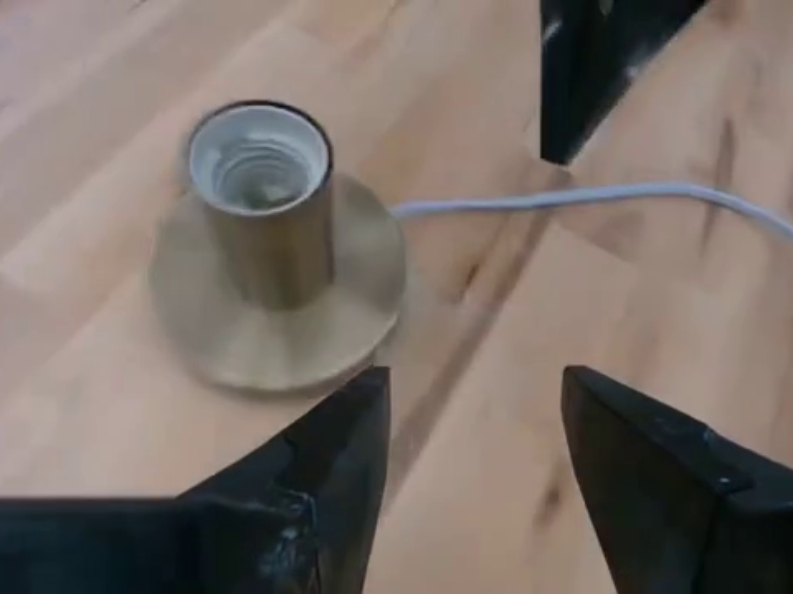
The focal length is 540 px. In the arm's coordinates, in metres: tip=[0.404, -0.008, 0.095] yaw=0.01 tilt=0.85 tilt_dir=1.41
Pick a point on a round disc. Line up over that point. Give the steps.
Round disc: at (255, 347)
Where the gripper would land: (408, 479)
Gap right in the image ~ -0.061 m
Gap up in the image ~ 0.047 m
Image right, in the arm's axes = (cos(yaw), sin(yaw)) = (cos(0.01), sin(0.01)) = (1.000, 0.010)
Image up, in the arm's axes = (-sin(yaw), cos(yaw)) = (-0.010, 1.000)
Move = gap right * image right + gap up * image up = -0.061 * (1.000, 0.010) + 0.047 * (-0.010, 1.000) = (-0.061, 0.046) m
Target = tip + move = (0.404, -0.008) + (-0.061, 0.046) = (0.343, 0.038) m
Distance to move = sqrt((-0.061)**2 + 0.046**2) = 0.076 m
Already lined up (within 0.02 m)? 0.076 >= 0.02, so no
